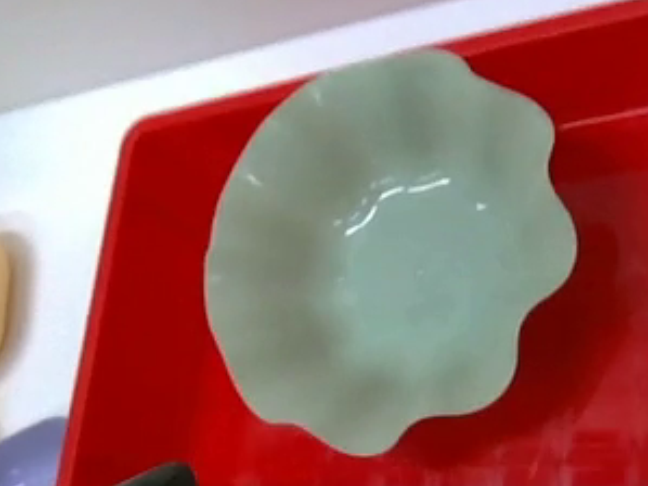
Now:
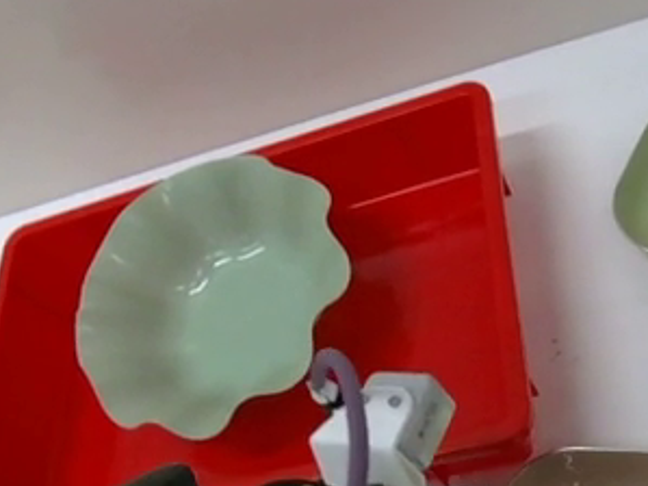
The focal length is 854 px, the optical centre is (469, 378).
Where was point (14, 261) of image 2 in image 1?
[133, 164]
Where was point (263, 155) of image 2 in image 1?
[460, 53]
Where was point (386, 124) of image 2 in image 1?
[643, 21]
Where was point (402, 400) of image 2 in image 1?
out of view
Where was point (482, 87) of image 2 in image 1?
out of view
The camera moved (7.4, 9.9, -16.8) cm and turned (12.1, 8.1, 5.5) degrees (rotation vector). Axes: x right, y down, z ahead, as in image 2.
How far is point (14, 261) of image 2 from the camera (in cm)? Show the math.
In image 1: (133, 164)
Lens distortion: small
Corrected for the turn = (133, 164) rotated by (-12.1, -8.1, -5.5) degrees = (-16, 381)
Shift in y = 381 − 261 = 120 px
Pixels from centre = 381 − 378 = 3 px
Depth = (focal length × move down − pixels from centre × move ahead) / shift = (854 × 9.9 − 3 × (-16.8)) / 120 = (8454.6 − (-50.4)) / 120 = 8505 / 120 = 70.9 cm
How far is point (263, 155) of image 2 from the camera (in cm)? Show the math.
In image 1: (460, 53)
Lens distortion: small
Corrected for the turn = (460, 53) rotated by (-12.1, -8.1, -5.5) degrees = (320, 252)
Shift in y = 252 − 155 = 97 px
Pixels from centre = 252 − 378 = -126 px
Depth = (focal length × move down − pixels from centre × move ahead) / shift = (854 × 9.9 − (-126) × (-16.8)) / 97 = (8454.6 − 2116.8) / 97 = 6337.8 / 97 = 65.3 cm
